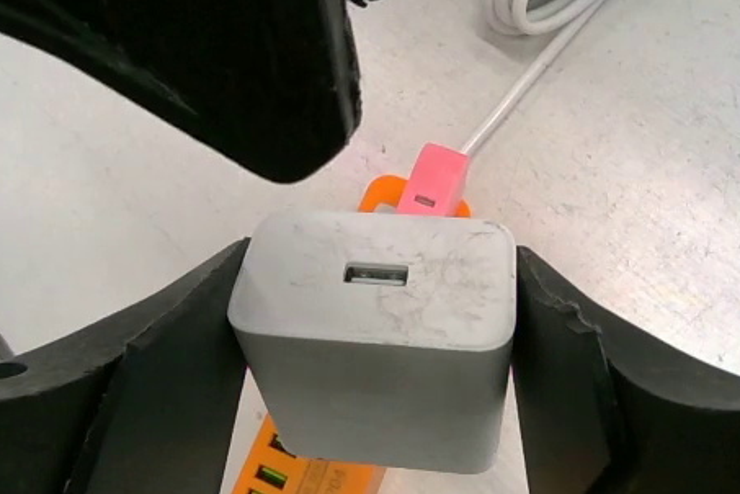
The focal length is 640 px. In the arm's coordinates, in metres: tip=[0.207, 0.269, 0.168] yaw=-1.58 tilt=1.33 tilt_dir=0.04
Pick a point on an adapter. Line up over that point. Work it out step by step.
Adapter: pixel (373, 319)
Spot straight below the gripper: (381, 260)
Gap right in the picture: about 0.004 m
Gap up in the picture: about -0.020 m
Picture right, in the arm's axes = (cos(yaw), sin(yaw)) = (cos(-1.58), sin(-1.58)) = (-0.009, -1.000)
Picture up, in the arm's axes = (-sin(yaw), cos(yaw)) = (1.000, -0.009)
Move = gap right * picture right + gap up * picture up = 0.004 * (-0.009, -1.000) + (-0.020) * (1.000, -0.009) = (-0.020, -0.004) m
Goal = tip + move = (0.207, 0.269) + (-0.020, -0.004) = (0.187, 0.265) m
Length of the move = sqrt((-0.020)^2 + (-0.004)^2) = 0.02040 m
Lined up before the move (within 0.02 m)? 0.02040 >= 0.02, so no
